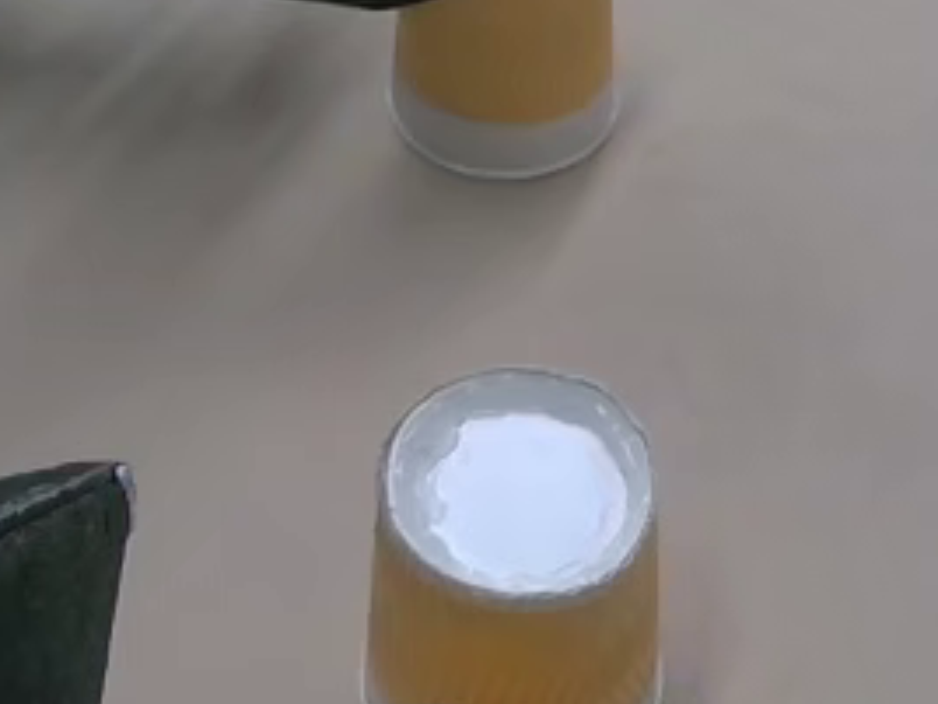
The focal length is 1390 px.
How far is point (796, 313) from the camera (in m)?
0.37
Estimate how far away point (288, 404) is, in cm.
35.5
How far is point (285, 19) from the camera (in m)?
0.44
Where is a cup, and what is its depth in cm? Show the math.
Pixel: (516, 551)
Edge pixels: (372, 584), (656, 584)
Apparent span = 656 - 372 = 284 px
Real span ≈ 5.2 cm
Distance = focal length * real span / apparent span = 1390 * 5.2 / 284 = 25.5 cm
